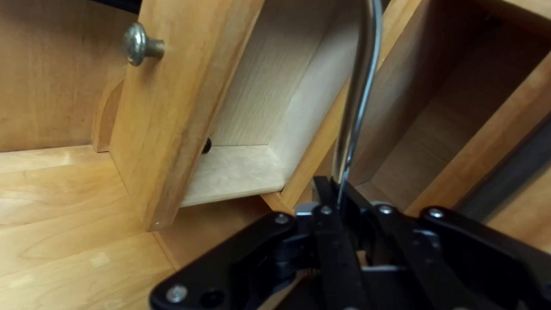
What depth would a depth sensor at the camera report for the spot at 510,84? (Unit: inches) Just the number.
10.8
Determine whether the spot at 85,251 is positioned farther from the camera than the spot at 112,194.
No.
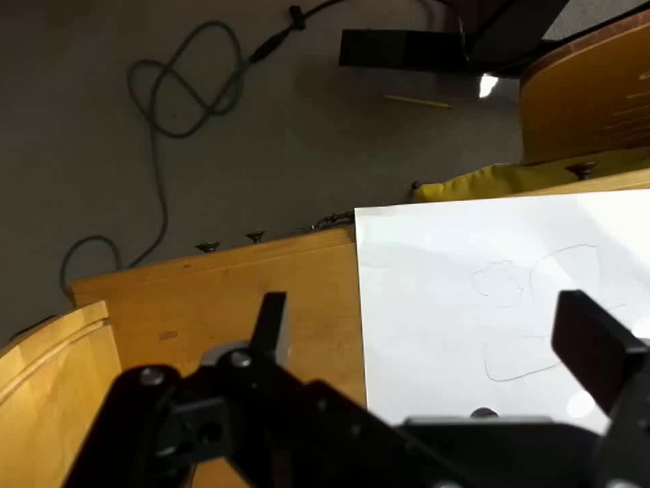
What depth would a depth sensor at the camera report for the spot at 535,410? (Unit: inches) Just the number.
16.2
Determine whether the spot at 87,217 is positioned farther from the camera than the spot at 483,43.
Yes.
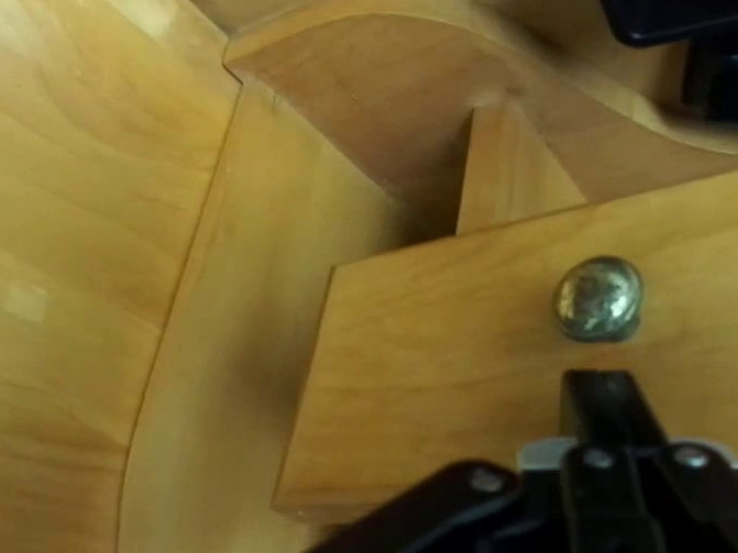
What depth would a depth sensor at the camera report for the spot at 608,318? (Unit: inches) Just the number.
7.1
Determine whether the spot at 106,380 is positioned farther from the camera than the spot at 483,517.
Yes.
